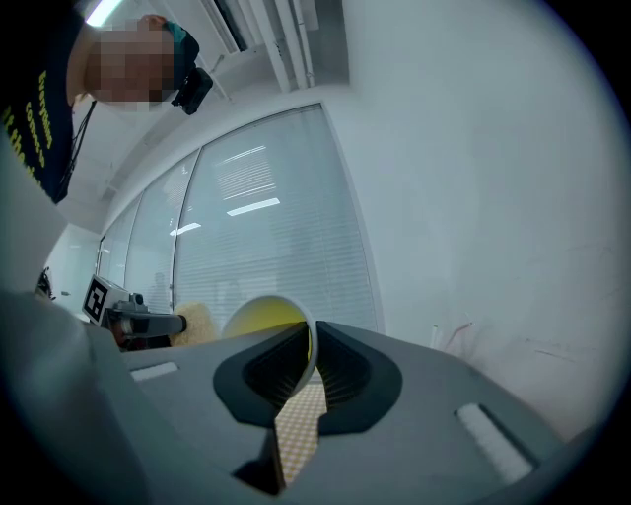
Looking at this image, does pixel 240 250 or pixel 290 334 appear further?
pixel 240 250

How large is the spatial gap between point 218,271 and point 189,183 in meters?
0.775

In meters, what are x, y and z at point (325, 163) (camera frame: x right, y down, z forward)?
(0.042, -0.430, 0.676)

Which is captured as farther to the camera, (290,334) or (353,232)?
(353,232)

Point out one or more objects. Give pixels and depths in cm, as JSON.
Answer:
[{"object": "cup", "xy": [267, 322], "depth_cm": 12.3}]

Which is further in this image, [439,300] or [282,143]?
[282,143]

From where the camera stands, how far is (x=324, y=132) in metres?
0.728

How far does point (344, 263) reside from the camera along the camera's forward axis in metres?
0.567

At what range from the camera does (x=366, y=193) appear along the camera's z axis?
0.581 metres

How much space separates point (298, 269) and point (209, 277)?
1.550ft

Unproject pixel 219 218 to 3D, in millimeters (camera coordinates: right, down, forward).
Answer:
(-531, -169, 711)

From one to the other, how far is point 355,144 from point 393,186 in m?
0.309

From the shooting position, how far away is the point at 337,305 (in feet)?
1.769

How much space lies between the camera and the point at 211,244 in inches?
26.98

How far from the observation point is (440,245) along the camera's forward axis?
0.471m

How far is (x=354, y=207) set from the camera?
1.946 ft

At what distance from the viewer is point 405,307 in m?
0.461

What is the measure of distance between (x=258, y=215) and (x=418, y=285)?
2.415 feet
